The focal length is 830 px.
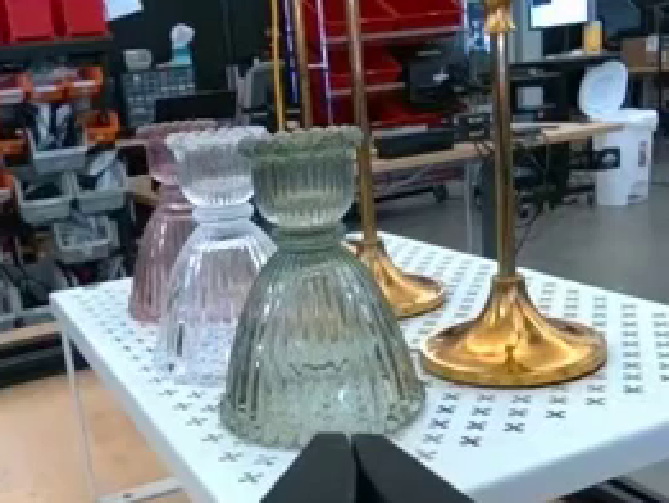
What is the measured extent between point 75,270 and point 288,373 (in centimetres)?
219.8

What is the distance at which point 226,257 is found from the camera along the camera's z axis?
1.050ft

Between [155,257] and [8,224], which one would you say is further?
[8,224]

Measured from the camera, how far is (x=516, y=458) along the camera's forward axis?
23.2cm

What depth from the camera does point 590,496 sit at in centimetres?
46.0

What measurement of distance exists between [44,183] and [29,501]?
1.884m

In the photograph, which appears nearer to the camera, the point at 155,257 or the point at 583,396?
the point at 583,396

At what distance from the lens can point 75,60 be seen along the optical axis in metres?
2.273

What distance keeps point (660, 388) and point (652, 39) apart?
545.7cm

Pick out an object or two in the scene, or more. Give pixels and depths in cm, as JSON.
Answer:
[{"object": "green holder", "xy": [319, 298], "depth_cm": 25.9}]

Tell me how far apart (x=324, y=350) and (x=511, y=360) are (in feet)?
0.236

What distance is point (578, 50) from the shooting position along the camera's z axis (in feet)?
16.445

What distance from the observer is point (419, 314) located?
369mm

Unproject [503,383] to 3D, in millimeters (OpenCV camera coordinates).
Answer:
(55, 45, 280)

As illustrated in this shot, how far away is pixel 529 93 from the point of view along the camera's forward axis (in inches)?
182.43

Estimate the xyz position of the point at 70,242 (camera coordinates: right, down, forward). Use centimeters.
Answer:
(-74.3, -2.3, 228.1)

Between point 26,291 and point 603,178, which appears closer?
point 26,291

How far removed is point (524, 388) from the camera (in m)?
0.280
